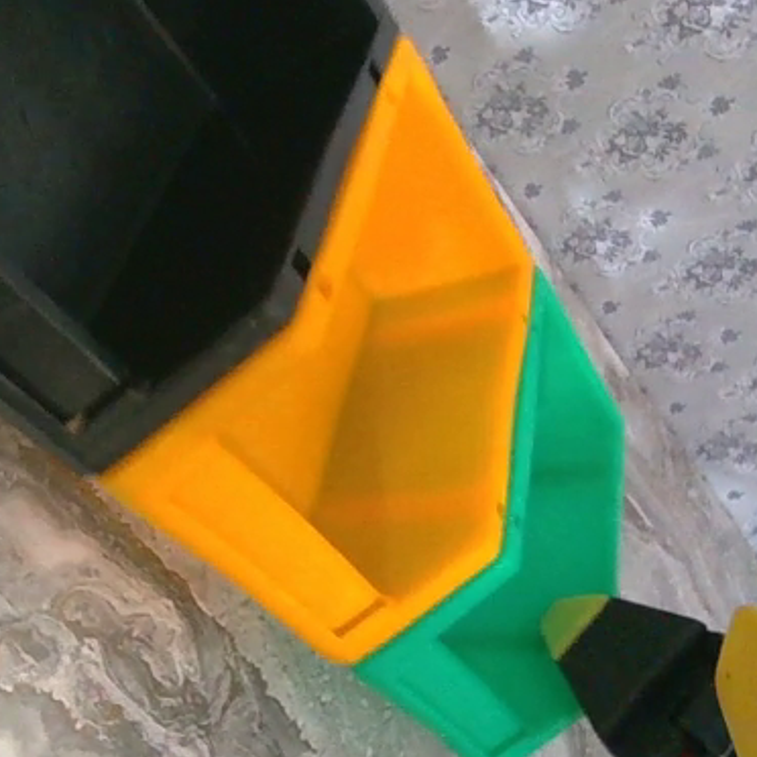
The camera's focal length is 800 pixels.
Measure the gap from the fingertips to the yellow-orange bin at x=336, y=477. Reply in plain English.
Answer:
23.3 cm.
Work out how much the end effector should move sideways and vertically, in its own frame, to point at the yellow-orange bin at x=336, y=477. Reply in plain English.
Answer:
Shift 0.3 cm right and 11.5 cm down.
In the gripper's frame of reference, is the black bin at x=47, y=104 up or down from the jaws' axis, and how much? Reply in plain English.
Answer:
Go 3.2 cm up.
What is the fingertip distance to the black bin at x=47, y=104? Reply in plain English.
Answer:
approx 22.2 cm
